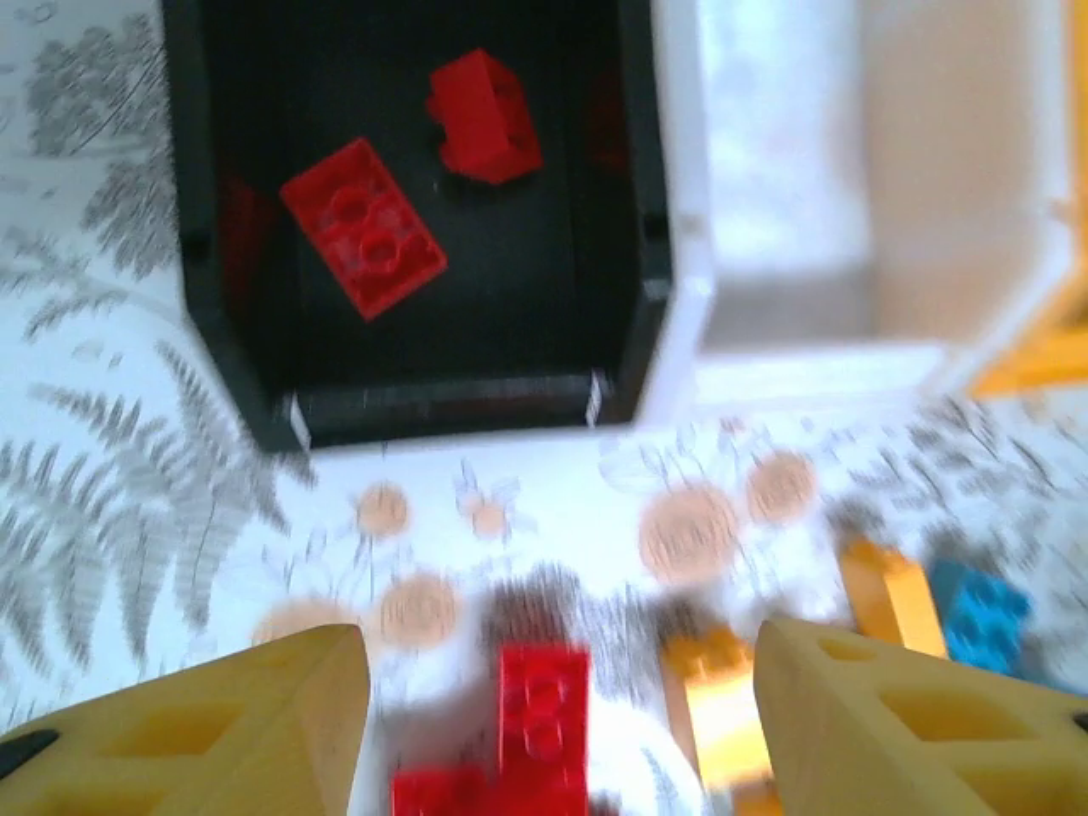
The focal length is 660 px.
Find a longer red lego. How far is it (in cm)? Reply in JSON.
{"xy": [345, 203], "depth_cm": 21.2}
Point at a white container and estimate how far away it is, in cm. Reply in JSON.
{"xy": [871, 152], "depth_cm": 25.1}
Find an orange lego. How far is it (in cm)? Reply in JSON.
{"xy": [886, 585], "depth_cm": 23.7}
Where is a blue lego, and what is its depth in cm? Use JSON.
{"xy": [983, 612], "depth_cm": 25.6}
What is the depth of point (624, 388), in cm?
20.2
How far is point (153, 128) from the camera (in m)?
0.225
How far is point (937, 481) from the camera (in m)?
0.273
